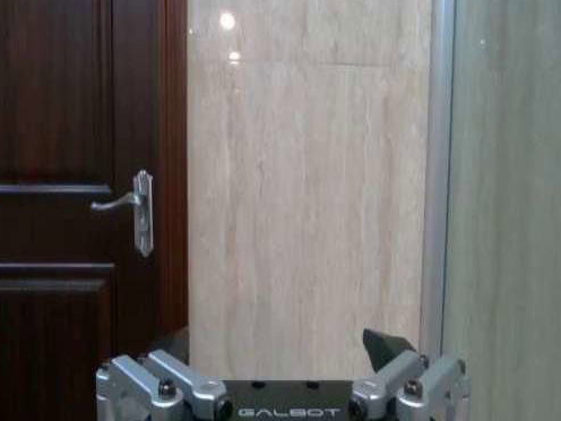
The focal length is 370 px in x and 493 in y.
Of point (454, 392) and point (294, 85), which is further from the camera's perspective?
point (294, 85)

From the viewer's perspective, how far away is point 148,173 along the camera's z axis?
818 millimetres

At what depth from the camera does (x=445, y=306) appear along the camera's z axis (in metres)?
0.758

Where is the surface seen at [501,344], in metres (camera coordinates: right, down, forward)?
(0.353, 0.161, 0.605)

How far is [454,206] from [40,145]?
89.0cm

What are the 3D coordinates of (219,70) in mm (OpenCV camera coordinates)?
(-121, -210, 736)

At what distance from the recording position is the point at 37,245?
0.805m

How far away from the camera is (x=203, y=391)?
0.129 metres

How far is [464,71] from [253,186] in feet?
1.441

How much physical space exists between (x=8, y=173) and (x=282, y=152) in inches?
24.32

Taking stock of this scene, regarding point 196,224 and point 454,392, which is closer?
point 454,392

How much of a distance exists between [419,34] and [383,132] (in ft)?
0.543

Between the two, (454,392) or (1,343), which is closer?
(454,392)

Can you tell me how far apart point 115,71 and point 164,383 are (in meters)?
0.800

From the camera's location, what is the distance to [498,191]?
0.635 metres

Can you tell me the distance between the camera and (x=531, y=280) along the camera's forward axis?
55.8 cm

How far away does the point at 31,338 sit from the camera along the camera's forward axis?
2.673 ft

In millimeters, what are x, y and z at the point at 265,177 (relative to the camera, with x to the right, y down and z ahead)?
(-32, -51, 755)

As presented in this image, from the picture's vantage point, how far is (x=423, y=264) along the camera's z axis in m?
0.793

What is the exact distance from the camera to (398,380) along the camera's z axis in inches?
5.70

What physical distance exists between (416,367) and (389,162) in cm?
66.2
